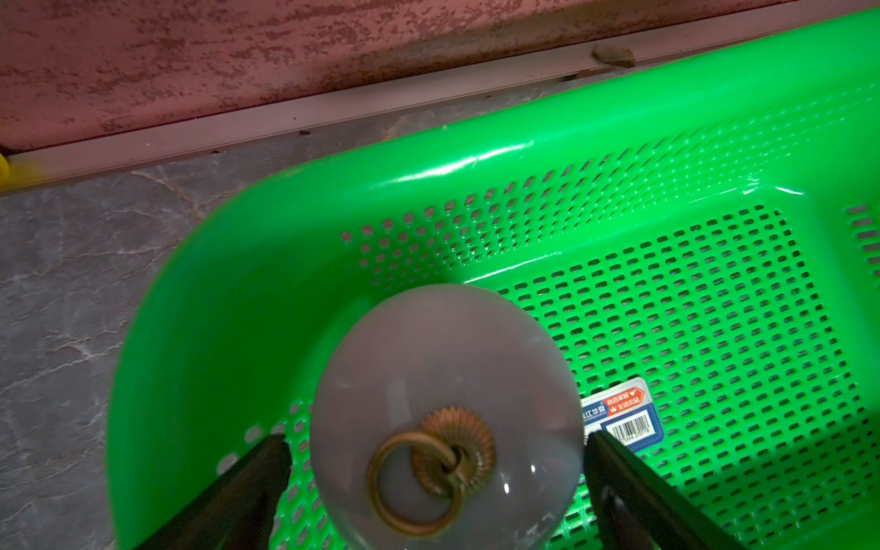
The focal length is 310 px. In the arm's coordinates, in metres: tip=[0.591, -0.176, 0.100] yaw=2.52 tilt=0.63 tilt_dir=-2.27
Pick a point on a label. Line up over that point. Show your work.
Label: at (618, 411)
Spot straight below the gripper: (436, 448)
Offset right in the picture ≈ 0.107 m
Offset up in the picture ≈ -0.011 m (measured in the arm's xy plane; from this camera angle, the point appears above the landing spot)
Picture right, in the arm's axes = (cos(yaw), sin(yaw)) = (cos(2.52), sin(2.52)) = (-0.813, 0.582)
Picture up, in the arm's axes = (-sin(yaw), cos(yaw)) = (-0.582, -0.813)
Move = offset right × picture right + offset up × picture up = 0.107 × (-0.813, 0.582) + (-0.011) × (-0.582, -0.813) = (-0.081, 0.071) m
Goal = tip + move = (0.591, -0.176) + (-0.081, 0.071) = (0.510, -0.105) m
Length of the move = √((-0.081)² + 0.071²) = 0.108 m
Lined up before the move (within 0.02 m)? 0.108 ≥ 0.02, so no
